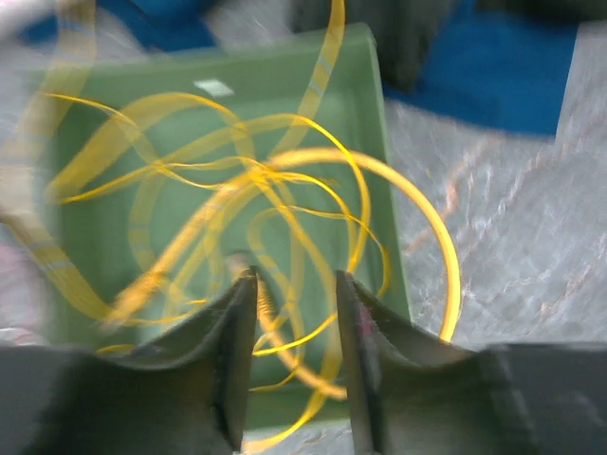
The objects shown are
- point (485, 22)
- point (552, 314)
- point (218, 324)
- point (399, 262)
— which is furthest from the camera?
point (552, 314)

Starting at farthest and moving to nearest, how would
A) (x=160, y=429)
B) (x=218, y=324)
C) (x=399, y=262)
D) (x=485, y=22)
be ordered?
(x=485, y=22), (x=399, y=262), (x=218, y=324), (x=160, y=429)

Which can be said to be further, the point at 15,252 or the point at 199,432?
the point at 15,252

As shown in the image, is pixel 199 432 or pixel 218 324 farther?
pixel 218 324

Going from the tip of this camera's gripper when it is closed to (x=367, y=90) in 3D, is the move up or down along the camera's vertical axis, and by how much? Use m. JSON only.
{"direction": "up", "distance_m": 0.100}

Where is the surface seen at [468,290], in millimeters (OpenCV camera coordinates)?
(111, 42, 246)

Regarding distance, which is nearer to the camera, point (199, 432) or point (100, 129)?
point (199, 432)

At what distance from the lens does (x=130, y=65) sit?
0.640 feet

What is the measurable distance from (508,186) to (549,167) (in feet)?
0.107

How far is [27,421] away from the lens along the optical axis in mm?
30

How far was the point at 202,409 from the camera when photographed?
0.062 m

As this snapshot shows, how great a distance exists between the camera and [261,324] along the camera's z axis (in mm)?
237

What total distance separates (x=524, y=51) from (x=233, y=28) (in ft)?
0.654

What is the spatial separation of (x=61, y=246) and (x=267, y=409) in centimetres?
14.3

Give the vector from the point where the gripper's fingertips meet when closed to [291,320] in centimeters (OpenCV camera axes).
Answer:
(-0.5, 3.9, 9.1)

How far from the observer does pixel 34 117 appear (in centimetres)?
26.0

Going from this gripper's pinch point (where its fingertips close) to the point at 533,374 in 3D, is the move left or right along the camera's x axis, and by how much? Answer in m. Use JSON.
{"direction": "right", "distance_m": 0.022}

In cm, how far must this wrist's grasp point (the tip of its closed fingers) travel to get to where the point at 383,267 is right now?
9.4

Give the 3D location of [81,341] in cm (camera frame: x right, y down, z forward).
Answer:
(-12.2, 6.3, 20.3)

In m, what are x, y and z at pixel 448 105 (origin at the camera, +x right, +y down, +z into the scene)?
(0.099, -0.083, 0.249)

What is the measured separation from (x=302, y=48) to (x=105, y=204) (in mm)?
162

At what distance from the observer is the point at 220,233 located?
247mm

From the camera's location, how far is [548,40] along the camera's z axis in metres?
0.244

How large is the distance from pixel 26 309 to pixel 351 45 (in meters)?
0.264

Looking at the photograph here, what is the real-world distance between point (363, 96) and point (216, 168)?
0.350ft

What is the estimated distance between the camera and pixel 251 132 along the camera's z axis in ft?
0.831

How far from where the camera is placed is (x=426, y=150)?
0.257 metres
